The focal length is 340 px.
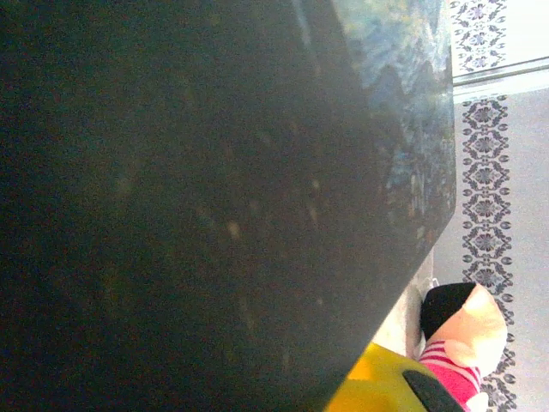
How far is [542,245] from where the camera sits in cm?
52.8

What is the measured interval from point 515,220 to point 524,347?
0.652 ft

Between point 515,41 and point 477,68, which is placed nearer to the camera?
point 515,41

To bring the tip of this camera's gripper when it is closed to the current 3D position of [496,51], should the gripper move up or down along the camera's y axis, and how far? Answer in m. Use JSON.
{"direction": "up", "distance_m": 0.302}

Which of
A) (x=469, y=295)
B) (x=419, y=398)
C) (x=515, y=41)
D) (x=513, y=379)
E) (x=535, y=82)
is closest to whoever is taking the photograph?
(x=419, y=398)

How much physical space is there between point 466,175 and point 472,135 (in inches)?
3.15

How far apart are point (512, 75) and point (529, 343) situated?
45.4 cm

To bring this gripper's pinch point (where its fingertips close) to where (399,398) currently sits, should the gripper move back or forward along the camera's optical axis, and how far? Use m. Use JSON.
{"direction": "back", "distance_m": 0.039}

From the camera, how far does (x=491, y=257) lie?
559 millimetres

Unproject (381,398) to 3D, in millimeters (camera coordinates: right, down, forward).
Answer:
(19, 31, 55)

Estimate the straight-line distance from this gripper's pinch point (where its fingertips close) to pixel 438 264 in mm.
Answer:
592

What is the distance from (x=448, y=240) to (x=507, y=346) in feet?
0.603

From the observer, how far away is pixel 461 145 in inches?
24.92

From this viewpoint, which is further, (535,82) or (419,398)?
(535,82)

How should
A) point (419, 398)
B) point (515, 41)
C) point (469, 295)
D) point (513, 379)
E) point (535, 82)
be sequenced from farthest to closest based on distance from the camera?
point (535, 82)
point (515, 41)
point (513, 379)
point (469, 295)
point (419, 398)

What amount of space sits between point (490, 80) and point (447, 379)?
0.535 metres

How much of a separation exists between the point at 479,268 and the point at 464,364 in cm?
25.2

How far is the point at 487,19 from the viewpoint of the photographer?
510mm

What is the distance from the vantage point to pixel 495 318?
1.294ft

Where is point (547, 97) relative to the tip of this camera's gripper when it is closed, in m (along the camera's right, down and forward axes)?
(0.483, -0.227, 0.485)

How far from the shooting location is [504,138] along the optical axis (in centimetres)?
59.7

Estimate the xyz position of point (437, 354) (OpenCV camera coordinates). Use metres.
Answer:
(0.196, 0.168, 0.387)

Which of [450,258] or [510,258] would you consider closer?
[510,258]

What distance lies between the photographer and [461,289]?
418mm

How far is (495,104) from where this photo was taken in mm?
620

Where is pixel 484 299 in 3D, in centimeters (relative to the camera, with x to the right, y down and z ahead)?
(25.7, 10.7, 39.8)

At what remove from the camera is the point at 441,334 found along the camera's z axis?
0.403 metres
